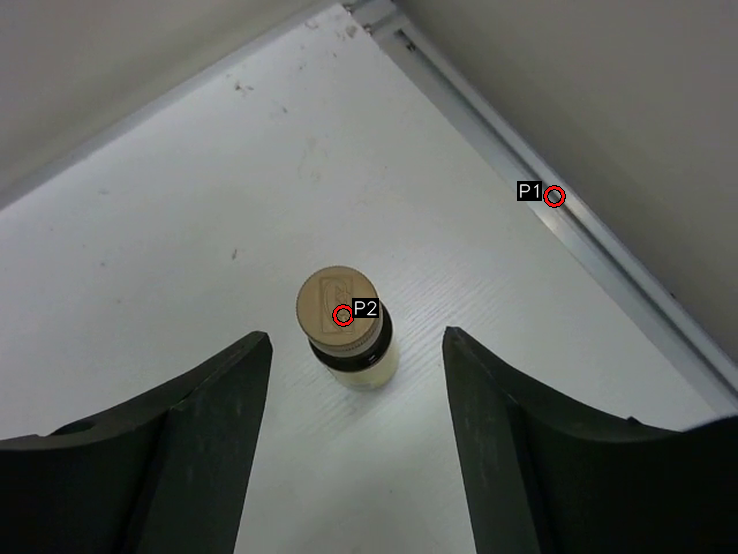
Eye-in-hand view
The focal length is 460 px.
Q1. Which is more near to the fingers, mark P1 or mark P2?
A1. mark P2

